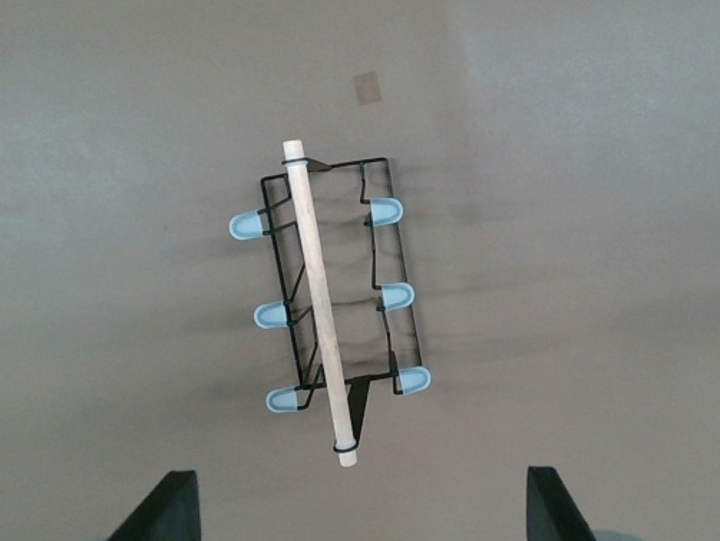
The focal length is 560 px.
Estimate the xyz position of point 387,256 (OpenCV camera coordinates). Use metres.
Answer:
(0.030, -0.015, 0.576)

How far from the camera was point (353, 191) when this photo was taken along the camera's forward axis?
0.568 m

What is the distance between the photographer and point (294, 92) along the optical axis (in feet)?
1.828

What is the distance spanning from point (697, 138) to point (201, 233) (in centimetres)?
51.5

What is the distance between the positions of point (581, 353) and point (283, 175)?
0.363 meters

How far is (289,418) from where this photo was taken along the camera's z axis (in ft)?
2.000

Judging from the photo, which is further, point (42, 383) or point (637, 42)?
point (42, 383)

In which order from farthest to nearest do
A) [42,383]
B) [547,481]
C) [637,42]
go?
[42,383] > [637,42] > [547,481]

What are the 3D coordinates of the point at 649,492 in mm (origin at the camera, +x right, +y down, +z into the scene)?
(322, 248, 594)

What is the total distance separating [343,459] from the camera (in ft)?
1.398

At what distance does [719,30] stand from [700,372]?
0.350 m

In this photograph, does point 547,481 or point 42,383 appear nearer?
point 547,481

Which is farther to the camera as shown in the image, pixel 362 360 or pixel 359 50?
pixel 362 360

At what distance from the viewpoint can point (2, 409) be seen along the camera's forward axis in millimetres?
630

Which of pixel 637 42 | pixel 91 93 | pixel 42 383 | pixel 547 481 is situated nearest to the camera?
pixel 547 481

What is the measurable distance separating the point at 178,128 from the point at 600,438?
55.1 centimetres

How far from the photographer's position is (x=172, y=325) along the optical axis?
603 millimetres

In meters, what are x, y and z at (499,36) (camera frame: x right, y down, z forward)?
(0.137, -0.230, 0.534)

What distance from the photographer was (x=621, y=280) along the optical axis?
56.1 cm

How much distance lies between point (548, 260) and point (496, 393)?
0.153 m

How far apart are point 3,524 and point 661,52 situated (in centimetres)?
86.7

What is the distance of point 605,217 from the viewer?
1.814 ft

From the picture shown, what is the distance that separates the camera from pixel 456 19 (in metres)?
0.535
